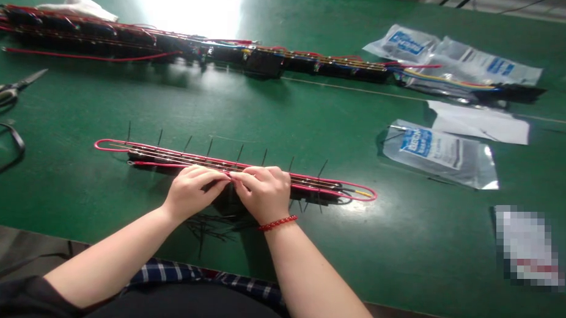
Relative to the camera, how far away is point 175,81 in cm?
46.9

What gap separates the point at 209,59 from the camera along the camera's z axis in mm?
541

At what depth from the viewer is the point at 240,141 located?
0.425 metres

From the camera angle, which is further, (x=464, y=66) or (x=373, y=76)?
(x=464, y=66)

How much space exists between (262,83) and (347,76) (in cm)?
23.7

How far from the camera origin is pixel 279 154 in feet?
1.438

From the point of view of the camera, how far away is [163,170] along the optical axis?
34.0cm

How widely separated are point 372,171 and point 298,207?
0.654ft

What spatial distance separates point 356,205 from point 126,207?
0.435 meters

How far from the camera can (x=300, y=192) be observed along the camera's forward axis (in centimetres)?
40.2

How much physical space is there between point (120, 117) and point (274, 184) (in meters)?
0.392

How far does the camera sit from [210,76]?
0.516 metres

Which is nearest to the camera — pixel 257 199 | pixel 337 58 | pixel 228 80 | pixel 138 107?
pixel 257 199

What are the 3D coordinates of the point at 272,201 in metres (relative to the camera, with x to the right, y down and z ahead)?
(-0.016, 0.087, 0.304)

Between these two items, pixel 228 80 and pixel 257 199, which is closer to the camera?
pixel 257 199

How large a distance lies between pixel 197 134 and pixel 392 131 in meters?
0.452

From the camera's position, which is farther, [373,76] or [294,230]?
[373,76]

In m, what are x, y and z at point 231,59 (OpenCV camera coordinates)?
(-0.144, -0.366, 0.556)

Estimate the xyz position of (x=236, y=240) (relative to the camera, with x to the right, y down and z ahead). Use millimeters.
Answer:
(-78, 189, 320)

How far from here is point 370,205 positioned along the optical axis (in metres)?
0.439

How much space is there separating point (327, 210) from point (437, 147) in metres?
0.298

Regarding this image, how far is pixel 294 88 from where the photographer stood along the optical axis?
561 millimetres

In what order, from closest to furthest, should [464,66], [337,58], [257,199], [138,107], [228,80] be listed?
[257,199] < [138,107] < [228,80] < [337,58] < [464,66]
